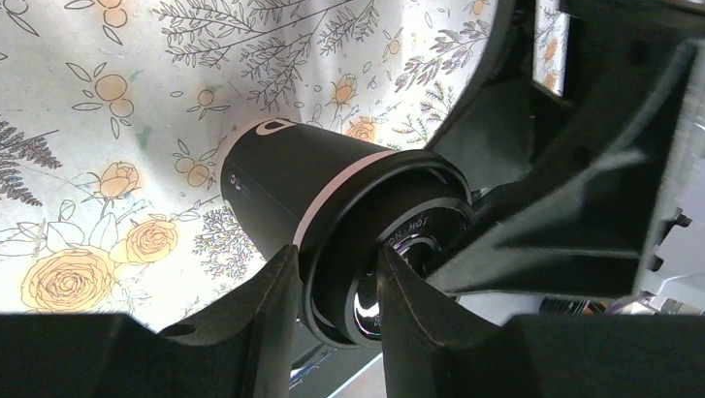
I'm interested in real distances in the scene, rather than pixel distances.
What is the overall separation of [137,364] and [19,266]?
0.20 metres

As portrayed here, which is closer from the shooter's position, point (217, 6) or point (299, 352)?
point (217, 6)

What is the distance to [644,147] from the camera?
0.426 feet

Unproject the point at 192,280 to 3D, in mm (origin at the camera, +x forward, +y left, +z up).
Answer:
(248, 96, -49)

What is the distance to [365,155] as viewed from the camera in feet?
0.53

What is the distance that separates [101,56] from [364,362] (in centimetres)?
34.9

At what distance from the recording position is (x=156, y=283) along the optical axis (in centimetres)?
23.2

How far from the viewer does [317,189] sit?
0.15 meters

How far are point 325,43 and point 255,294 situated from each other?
0.18 metres

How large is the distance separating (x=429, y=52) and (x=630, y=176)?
19.2cm

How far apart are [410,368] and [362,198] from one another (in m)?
0.08

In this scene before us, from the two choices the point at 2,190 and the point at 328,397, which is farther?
the point at 328,397

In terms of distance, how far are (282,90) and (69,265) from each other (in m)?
0.14

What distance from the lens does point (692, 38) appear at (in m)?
0.11

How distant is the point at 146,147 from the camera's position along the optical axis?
0.20 meters

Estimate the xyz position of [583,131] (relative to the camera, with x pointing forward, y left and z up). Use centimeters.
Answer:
(13.4, -7.4, 2.2)

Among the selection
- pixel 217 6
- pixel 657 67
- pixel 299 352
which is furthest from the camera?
pixel 299 352

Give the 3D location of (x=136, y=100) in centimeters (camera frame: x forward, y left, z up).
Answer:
(18.8, 9.9, 4.5)

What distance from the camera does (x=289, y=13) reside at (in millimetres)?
219

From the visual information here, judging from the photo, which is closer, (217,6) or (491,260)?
(491,260)

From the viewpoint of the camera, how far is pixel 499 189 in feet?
0.73

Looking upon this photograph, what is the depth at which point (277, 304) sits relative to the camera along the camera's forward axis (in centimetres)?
9.5

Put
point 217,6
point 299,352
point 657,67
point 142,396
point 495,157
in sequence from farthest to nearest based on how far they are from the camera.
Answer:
point 299,352 > point 495,157 > point 217,6 > point 657,67 > point 142,396
